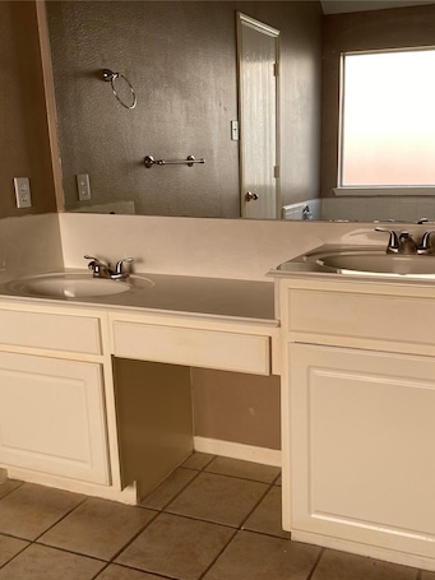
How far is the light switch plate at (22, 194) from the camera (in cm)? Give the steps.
Edges: (21, 176), (24, 208)
True size ≈ 11.5 cm
Size in the image = sqrt((24 - 21)^2 + (208 - 176)^2) = 32 px
Focal length ≈ 620 px
Distance from the camera = focal length * true size / size in the image = 620 * 11.5 / 32 = 222.8 cm
